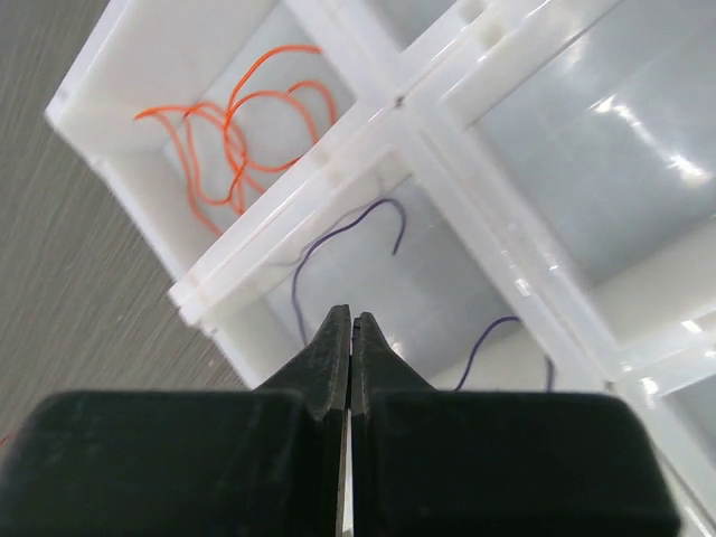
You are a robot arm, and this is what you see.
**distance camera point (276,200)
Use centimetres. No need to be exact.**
I'd estimate 18cm.

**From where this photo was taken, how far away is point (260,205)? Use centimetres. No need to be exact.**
Point (260,205) sits about 18cm away.

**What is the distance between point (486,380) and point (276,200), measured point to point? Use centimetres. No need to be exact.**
About 15cm.

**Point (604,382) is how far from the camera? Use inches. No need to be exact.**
Point (604,382) sits about 6in away.

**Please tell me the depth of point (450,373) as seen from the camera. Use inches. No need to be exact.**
Its depth is about 10in.

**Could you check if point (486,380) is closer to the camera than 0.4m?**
yep

